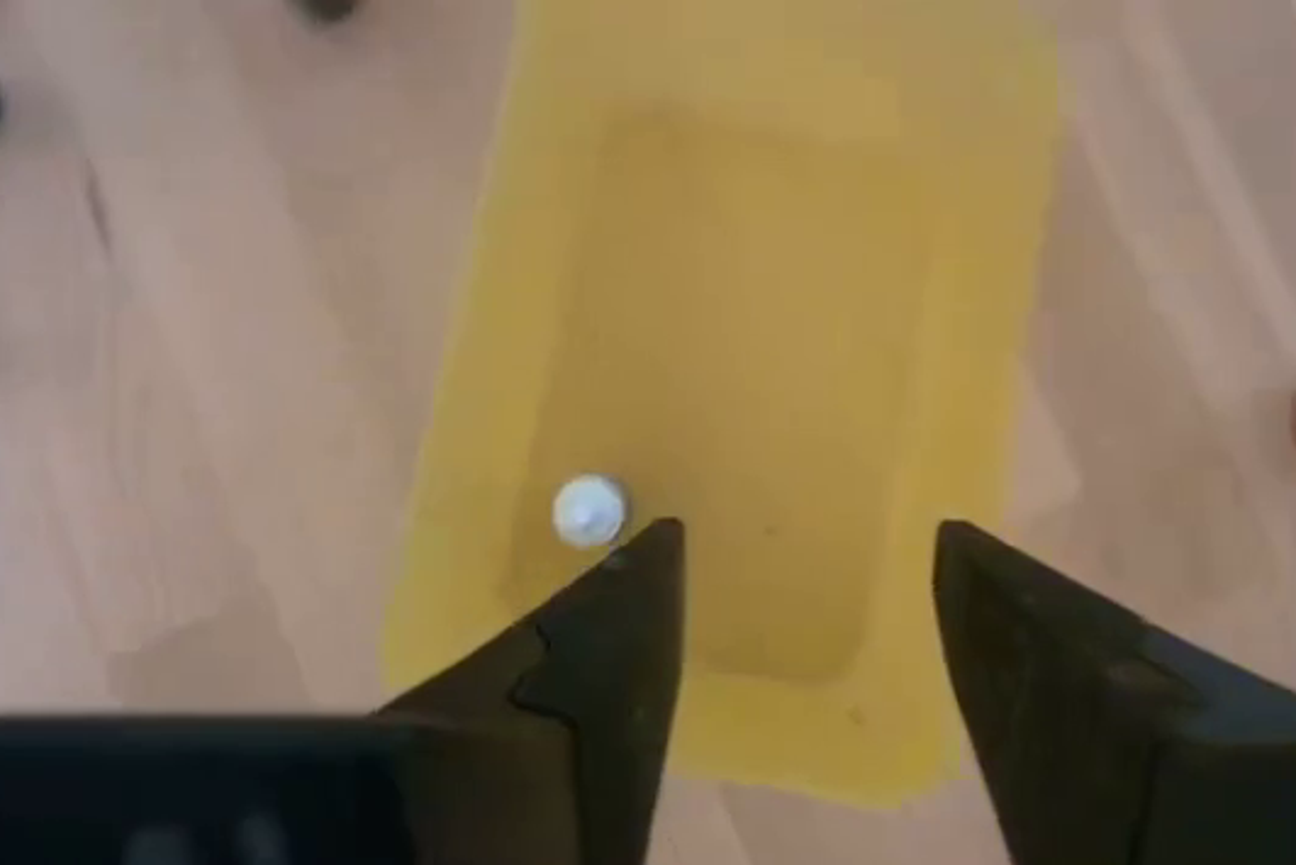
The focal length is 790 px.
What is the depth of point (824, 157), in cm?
24.3
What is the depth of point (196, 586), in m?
0.219
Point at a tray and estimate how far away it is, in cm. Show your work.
Position in the image: (771, 317)
Opposite edges: (455, 323), (1011, 413)
Apparent size = √((1011 - 455)² + (413 - 323)²) = 563 px
Actual size ≈ 16.9 cm
Depth = focal length × actual size / apparent size = 790 × 16.9 / 563 = 23.7 cm
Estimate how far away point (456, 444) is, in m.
0.227
